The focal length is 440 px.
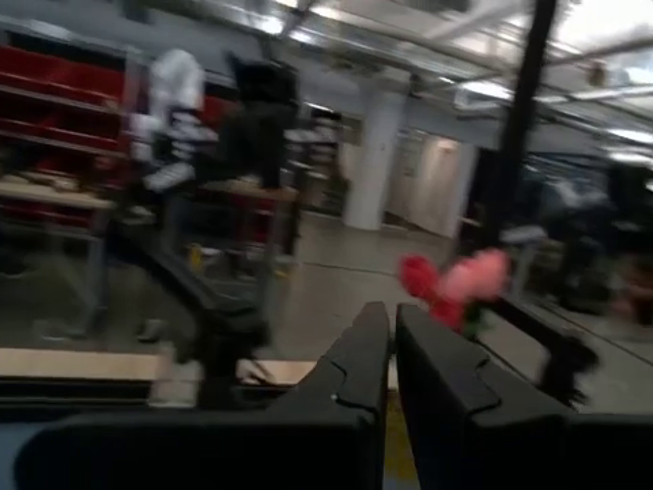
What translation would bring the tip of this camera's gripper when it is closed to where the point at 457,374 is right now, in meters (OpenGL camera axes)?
(0.003, 0.000, 0.041)

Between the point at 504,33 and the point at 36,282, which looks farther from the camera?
the point at 504,33

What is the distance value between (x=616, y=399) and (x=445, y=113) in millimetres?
3799

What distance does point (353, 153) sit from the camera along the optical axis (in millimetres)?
5666

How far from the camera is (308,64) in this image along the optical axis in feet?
17.738

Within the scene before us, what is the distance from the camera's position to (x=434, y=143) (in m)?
5.503

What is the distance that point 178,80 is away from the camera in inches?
90.60

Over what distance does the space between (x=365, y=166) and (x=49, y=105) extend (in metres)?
3.432

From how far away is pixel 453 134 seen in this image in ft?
18.016

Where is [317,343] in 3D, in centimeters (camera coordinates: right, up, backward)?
(-5.3, -65.0, -291.1)

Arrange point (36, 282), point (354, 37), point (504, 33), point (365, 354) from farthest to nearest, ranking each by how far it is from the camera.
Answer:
point (354, 37) > point (504, 33) > point (36, 282) > point (365, 354)

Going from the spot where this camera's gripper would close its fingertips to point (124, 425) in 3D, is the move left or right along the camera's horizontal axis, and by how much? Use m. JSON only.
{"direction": "left", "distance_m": 0.034}

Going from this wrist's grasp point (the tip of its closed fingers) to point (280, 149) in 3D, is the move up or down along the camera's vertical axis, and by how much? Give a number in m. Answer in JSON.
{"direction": "up", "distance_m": 0.121}

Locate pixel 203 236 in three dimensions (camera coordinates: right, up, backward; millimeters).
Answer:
(-810, 58, -2981)

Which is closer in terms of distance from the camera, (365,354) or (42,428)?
(365,354)

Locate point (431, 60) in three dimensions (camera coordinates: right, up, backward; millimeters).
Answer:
(1182, 2059, -4854)

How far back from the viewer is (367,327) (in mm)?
89

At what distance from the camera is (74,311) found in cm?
271.6

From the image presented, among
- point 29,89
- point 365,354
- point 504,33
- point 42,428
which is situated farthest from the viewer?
point 504,33

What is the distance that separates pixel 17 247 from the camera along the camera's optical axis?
3.303 m

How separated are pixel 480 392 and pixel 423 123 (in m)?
5.798

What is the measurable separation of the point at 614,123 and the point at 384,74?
269.4 centimetres

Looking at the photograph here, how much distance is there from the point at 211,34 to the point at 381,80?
80.42 inches

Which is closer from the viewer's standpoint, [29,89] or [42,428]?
[42,428]

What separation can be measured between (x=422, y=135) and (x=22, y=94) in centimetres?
408.8

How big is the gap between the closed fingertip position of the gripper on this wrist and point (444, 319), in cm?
29.4

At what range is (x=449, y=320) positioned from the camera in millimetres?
385
